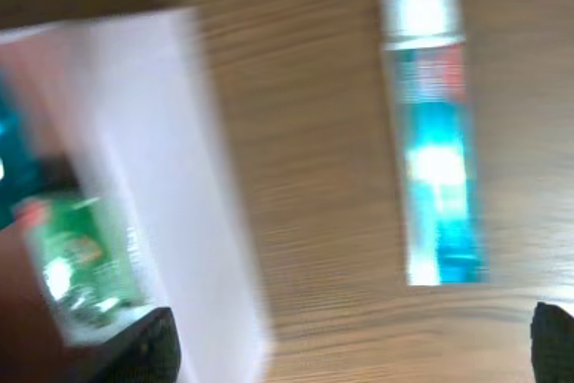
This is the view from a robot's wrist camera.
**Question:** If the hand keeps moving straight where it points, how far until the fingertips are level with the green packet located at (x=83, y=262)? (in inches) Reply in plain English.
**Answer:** To be level with the green packet located at (x=83, y=262), the gripper must still advance 4.9 in.

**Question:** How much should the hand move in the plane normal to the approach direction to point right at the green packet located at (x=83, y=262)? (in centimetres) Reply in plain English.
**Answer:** In the tool frame, pointing the fingers straight at the green packet located at (x=83, y=262) calls for a shift of 13.2 cm left and 7.7 cm down.

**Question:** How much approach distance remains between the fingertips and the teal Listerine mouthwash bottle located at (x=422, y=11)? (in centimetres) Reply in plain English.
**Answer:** Measured along the approach axis, the fingertips are short of the teal Listerine mouthwash bottle located at (x=422, y=11) by 12.3 cm.

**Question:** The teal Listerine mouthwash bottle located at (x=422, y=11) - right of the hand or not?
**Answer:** Yep

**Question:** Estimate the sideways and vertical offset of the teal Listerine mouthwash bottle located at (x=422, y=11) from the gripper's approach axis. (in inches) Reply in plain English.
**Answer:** Aligning the claw with the teal Listerine mouthwash bottle located at (x=422, y=11) in the gripper frame takes 1.2 in right and 1.8 in up.

